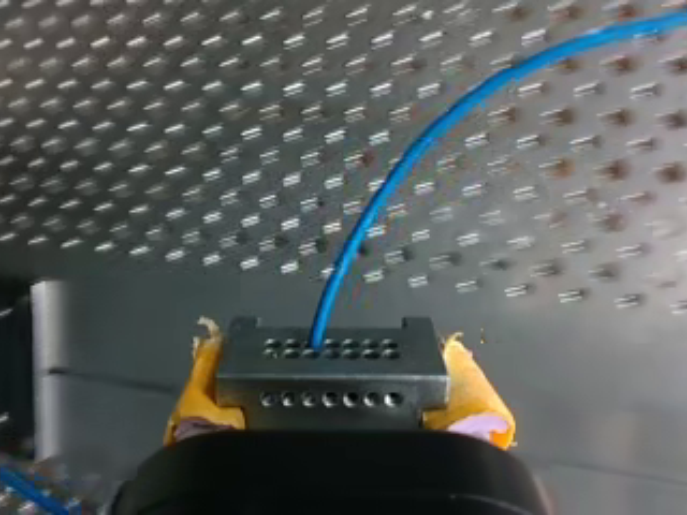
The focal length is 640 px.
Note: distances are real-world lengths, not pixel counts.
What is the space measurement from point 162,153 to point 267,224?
0.063 m

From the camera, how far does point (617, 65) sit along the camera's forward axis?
250mm

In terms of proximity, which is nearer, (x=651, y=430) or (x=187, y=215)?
(x=651, y=430)

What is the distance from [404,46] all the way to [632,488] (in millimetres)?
201

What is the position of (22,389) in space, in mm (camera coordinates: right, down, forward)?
(-171, 70, 338)

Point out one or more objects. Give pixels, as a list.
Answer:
- connector [331, 372]

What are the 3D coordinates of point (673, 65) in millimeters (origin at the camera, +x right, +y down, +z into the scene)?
(121, -71, 245)

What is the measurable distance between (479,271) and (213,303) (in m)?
0.125

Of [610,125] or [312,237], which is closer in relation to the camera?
[610,125]

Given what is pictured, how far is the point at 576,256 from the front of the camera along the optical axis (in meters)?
0.260

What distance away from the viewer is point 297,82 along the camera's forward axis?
0.286 meters

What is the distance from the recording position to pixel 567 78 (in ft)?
0.838

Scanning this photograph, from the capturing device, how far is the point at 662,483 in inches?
10.11

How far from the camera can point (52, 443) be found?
1.114ft

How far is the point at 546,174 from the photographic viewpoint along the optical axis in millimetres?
260

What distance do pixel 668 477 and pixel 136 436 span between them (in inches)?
9.56

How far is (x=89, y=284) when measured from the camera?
325 millimetres

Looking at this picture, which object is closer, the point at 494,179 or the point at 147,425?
the point at 494,179
